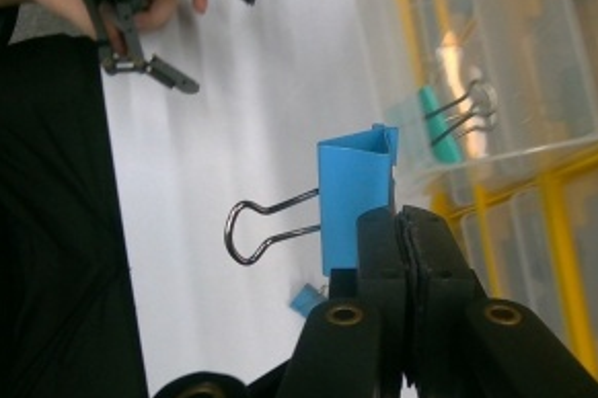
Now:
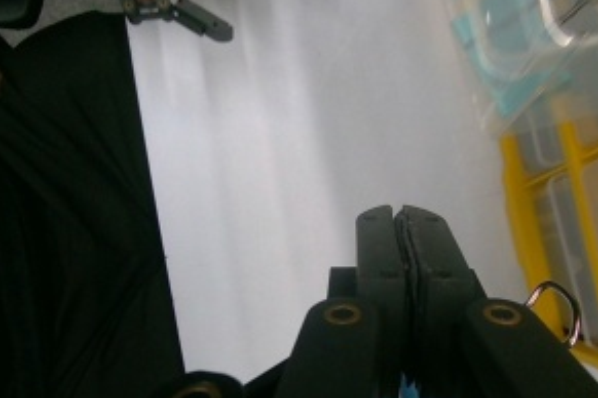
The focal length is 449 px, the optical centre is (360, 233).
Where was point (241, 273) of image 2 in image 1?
[201, 285]
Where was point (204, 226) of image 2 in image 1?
[168, 242]
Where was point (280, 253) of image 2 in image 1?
[237, 268]
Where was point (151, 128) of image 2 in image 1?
[120, 151]
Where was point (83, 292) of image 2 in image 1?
[43, 300]
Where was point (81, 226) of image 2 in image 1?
[43, 237]
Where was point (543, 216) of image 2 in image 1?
[460, 242]
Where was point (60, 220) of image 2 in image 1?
[23, 231]
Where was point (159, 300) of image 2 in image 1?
[118, 308]
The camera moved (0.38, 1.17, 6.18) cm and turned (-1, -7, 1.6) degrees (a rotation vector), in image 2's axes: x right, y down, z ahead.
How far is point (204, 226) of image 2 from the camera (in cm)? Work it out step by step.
Match in image 1: (168, 242)
Lens distortion: small
With the camera's turn undone = (168, 242) rotated by (1, 7, -1.6) degrees = (230, 238)
Disparity in x = 230 − 204 = 26 px
Pixels from centre = 230 − 360 = -130 px
Depth = (focal length × move right − pixels from centre × move ahead) ÷ disparity = (449 × 0.38 − (-130) × 6.18) ÷ 26 = (170.62 − (-803.4)) ÷ 26 = 974.02 ÷ 26 = 37.5 cm
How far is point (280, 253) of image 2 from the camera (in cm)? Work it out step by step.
Match in image 1: (237, 268)
Lens distortion: small
With the camera's turn undone = (237, 268) rotated by (1, 7, -1.6) degrees = (295, 262)
Disparity in x = 295 − 280 = 15 px
Pixels from centre = 295 − 360 = -65 px
Depth = (focal length × move right − pixels from centre × move ahead) ÷ disparity = (449 × 0.38 − (-65) × 6.18) ÷ 15 = (170.62 − (-401.7)) ÷ 15 = 572.32 ÷ 15 = 38.2 cm
